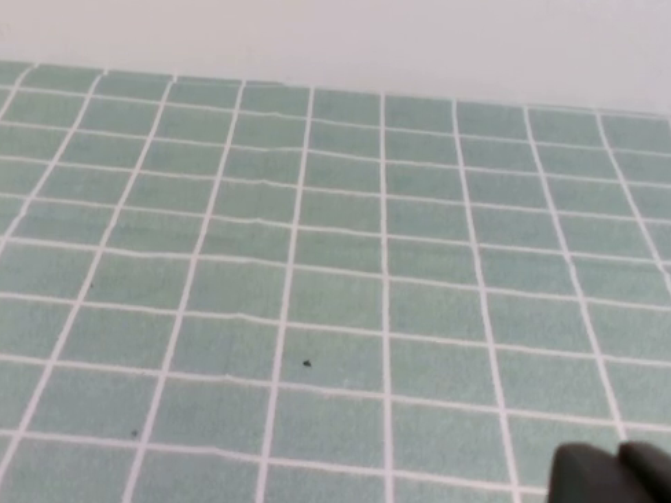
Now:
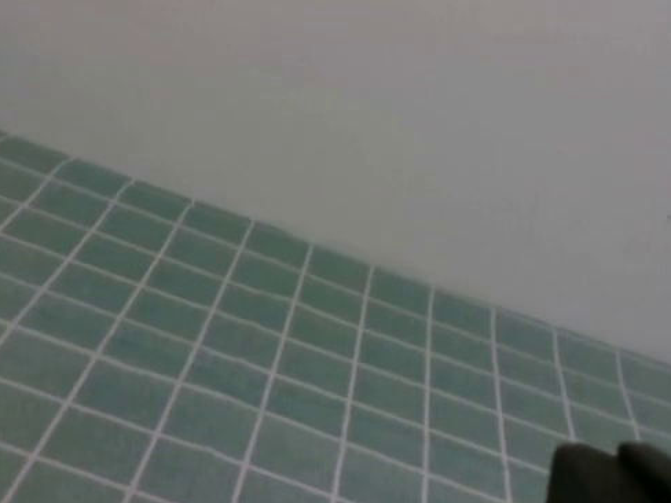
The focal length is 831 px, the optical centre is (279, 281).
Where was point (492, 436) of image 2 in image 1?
[550, 236]
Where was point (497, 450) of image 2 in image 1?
[557, 248]
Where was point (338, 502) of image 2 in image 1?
[392, 338]
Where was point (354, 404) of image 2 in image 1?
[390, 238]
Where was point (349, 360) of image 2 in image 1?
[377, 195]
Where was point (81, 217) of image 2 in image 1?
[59, 119]
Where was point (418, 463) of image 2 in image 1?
[472, 281]
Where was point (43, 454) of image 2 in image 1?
[61, 358]
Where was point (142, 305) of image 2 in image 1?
[141, 190]
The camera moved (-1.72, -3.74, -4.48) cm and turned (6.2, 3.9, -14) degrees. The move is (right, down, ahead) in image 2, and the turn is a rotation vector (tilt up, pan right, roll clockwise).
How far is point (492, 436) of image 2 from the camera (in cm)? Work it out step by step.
Match in image 1: (550, 236)
Lens distortion: small
Without the rotation = (550, 236) rotated by (-6.2, -3.9, 14) degrees = (482, 384)
Parallax in y = 384 - 436 = -52 px
Pixels from centre = 384 - 281 = 103 px
Depth = (focal length * move down - pixels from centre * move ahead) / parallax = (831 * (-3.74) - 103 * (-4.48)) / (-52) = (-3107.94 - (-461.44)) / (-52) = -2646.5 / (-52) = 50.9 cm
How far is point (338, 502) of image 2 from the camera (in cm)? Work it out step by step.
Match in image 1: (392, 338)
Lens distortion: small
Without the rotation = (392, 338) rotated by (-6.2, -3.9, 14) degrees = (308, 447)
Parallax in y = 447 - 502 = -55 px
Pixels from centre = 447 - 281 = 166 px
Depth = (focal length * move down - pixels from centre * move ahead) / parallax = (831 * (-3.74) - 166 * (-4.48)) / (-55) = (-3107.94 - (-743.68)) / (-55) = -2364.26 / (-55) = 43.0 cm
